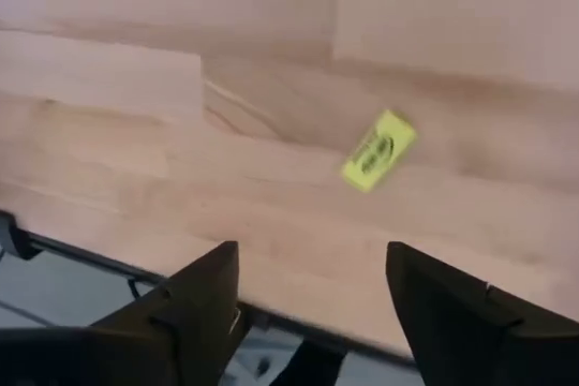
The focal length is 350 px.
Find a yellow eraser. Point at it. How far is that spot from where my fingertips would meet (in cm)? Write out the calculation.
Where the fingertips would meet: at (317, 255), depth: about 10.9 cm
Yellow eraser: at (379, 150), depth: about 19.4 cm
Ahead = object depth - fingertip depth = 19.4 - 10.9 = 8.5 cm
Right of the fingertips: about 4.3 cm
Down from the fingertips: about -4.4 cm
Distance = sqrt(ahead^2 + right^2 + down^2) = sqrt(8.5^2 + 4.3^2 + (-4.4)^2) = 10.5 cm
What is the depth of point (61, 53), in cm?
24.2
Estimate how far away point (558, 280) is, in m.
0.193
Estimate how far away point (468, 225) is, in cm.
19.8
